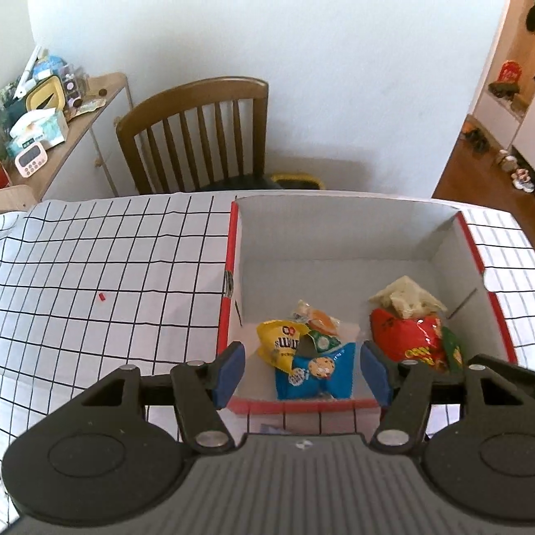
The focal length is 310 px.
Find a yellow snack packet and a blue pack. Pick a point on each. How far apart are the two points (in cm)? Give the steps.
Yellow snack packet: at (280, 335), depth ≈ 30.2 cm
Blue pack: at (323, 374), depth ≈ 29.0 cm
Offset in the image plane ≈ 5.6 cm
Depth offset = 30.2 − 29.0 = 1.2 cm
Straight-line distance = √(offset in the image plane² + depth offset²) = √(5.6² + 1.2²) = 5.7 cm
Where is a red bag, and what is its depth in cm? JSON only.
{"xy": [401, 338], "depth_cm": 30.4}
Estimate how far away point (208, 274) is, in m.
0.394
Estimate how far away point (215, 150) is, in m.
0.905
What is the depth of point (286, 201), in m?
0.334
